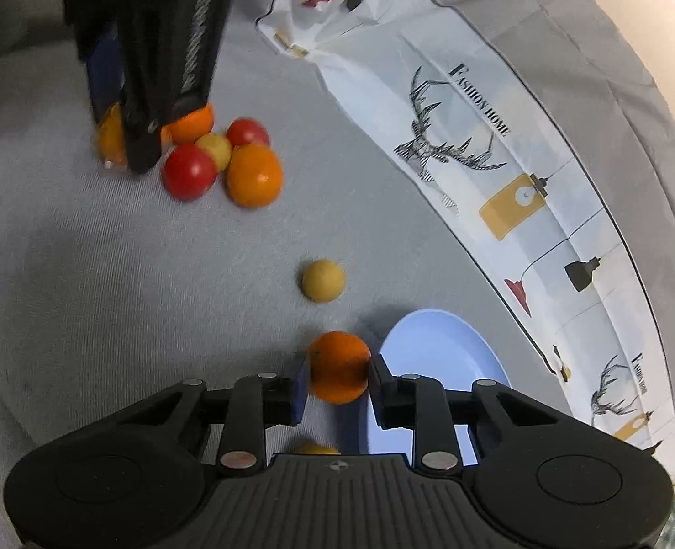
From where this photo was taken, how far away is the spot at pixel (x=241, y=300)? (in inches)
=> 6.9 in.
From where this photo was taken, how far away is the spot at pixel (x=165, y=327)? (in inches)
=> 5.5 in.
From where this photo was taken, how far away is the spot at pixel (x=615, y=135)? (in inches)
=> 14.6 in.
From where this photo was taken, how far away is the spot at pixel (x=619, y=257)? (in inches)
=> 17.1 in.
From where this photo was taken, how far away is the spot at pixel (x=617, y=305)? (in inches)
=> 18.1 in.
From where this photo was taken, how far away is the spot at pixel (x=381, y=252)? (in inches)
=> 11.1 in.
